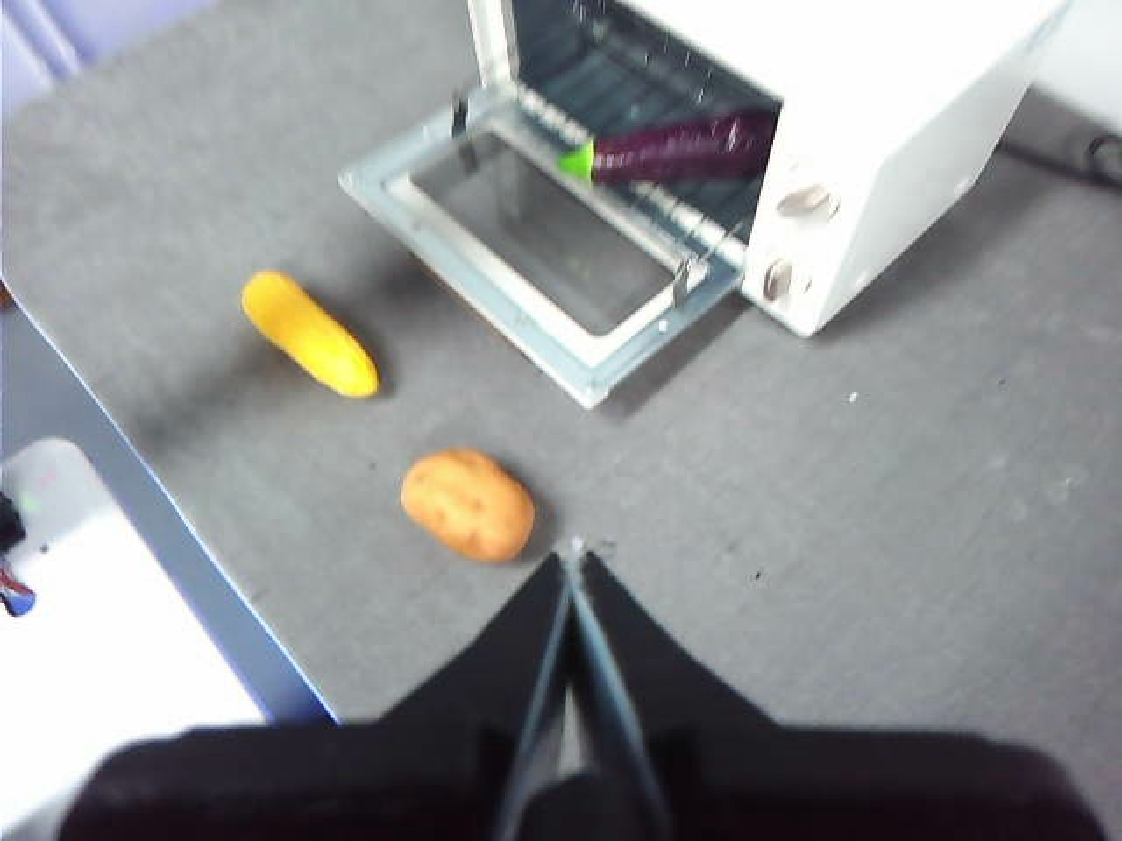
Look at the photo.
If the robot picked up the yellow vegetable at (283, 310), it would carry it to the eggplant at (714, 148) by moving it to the right in the frame.
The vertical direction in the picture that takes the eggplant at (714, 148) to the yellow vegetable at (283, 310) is down.
